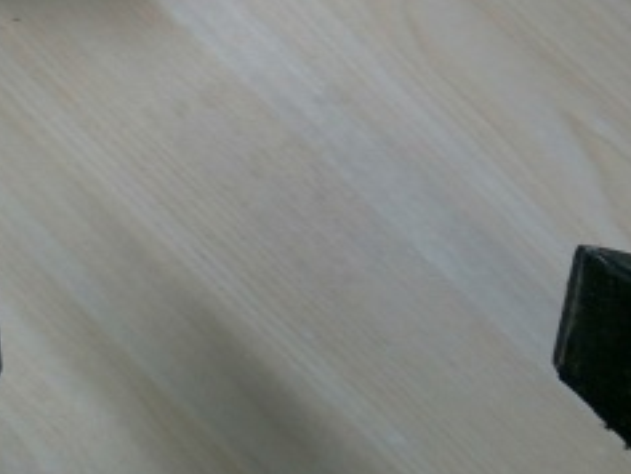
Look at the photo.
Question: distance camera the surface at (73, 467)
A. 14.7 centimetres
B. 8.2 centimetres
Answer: A

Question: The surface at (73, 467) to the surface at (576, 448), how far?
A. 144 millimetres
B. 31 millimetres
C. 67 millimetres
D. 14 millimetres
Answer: A

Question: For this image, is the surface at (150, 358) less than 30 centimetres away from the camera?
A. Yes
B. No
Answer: A

